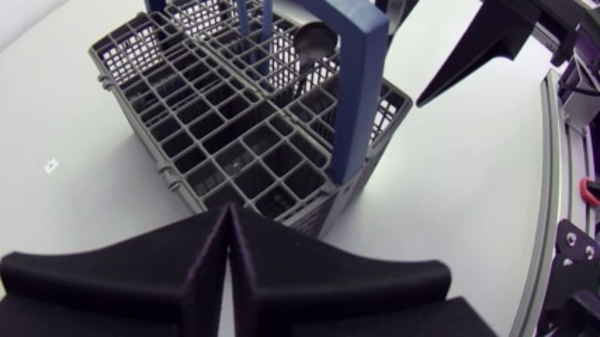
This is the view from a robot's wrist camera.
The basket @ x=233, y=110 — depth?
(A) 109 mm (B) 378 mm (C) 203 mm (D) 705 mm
C

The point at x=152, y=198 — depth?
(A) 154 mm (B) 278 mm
B

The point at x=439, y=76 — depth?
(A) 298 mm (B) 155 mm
B

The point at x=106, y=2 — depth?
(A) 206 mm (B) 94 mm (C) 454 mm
C

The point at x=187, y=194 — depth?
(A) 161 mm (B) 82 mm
A

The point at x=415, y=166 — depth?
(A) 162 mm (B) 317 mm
B

